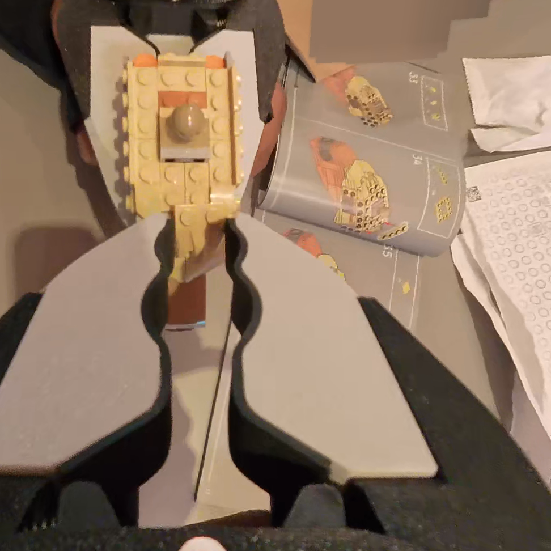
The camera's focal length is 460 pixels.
* **the surface at 34,229 observed depth:** 10 inches
* **measured depth of the surface at 320,441:** 3 inches
* **deeper object, the surface at 240,320 vs the surface at 361,441:** The surface at 240,320
* **camera-to-surface at 326,373 distance:** 3 inches
* **the surface at 350,405 depth (from camera):** 3 inches
* **direct distance the surface at 21,420–the surface at 361,441:** 2 inches
